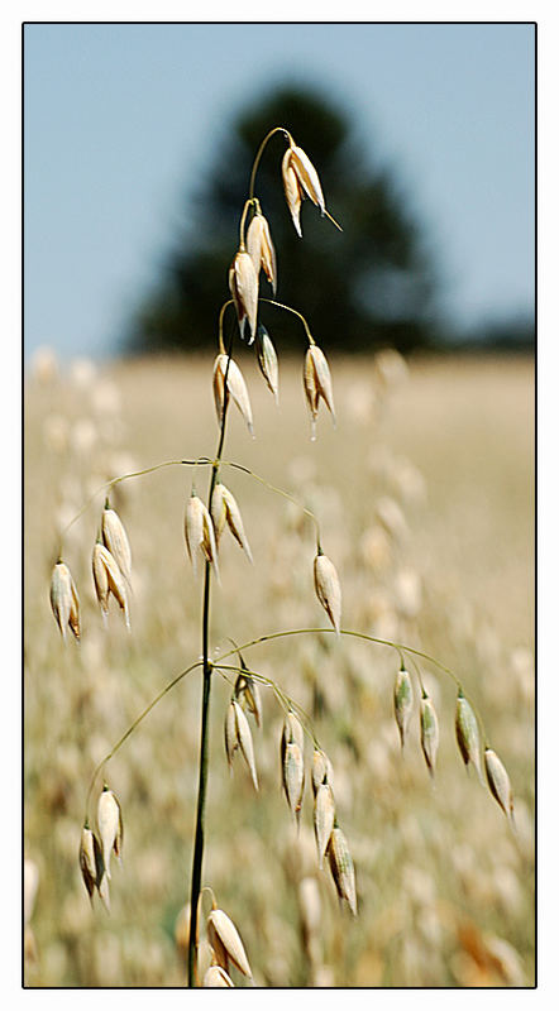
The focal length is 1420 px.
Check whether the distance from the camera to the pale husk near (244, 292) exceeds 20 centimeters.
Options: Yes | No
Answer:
Yes
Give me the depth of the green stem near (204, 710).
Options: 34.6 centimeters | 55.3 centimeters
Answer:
34.6 centimeters
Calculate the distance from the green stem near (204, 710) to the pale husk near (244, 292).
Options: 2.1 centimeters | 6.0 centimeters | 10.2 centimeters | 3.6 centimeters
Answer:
10.2 centimeters
